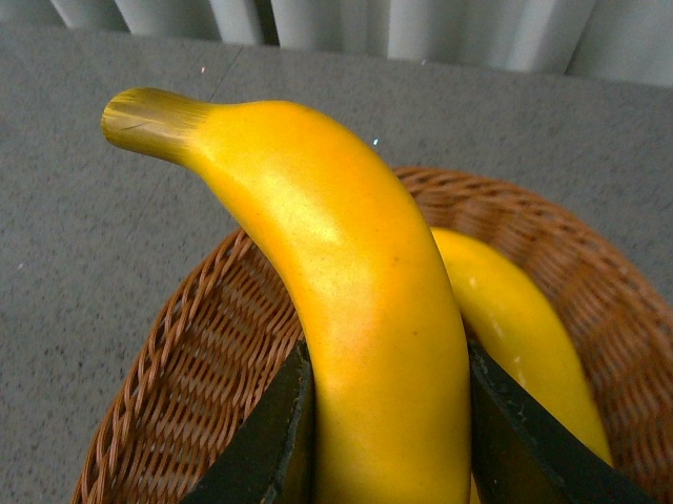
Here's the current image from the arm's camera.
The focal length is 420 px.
Input: Please tell me the depth of the point at [537, 405] as seen from the camera. Give it in centimetres. Spell it out.
Output: seven centimetres
Input: Are the camera and the bright-yellow banana at [347, 295] separated by more than 20 centimetres? (yes/no)
Output: no
Input: Is it more than 20 centimetres from the camera to the point at [434, 40]? (yes/no)
Output: yes
Input: From where this photo was taken, how far away is the point at [161, 99]? Give it in centimetres. Spell it out.
Output: ten centimetres
Input: What's the 3D distance the point at [94, 245] to the bright-yellow banana at [347, 295]? Give it in centimetres. Spell it out.
Output: thirty centimetres
Input: Which one's nearer, the point at [94, 245] or the point at [131, 484]?
Output: the point at [131, 484]
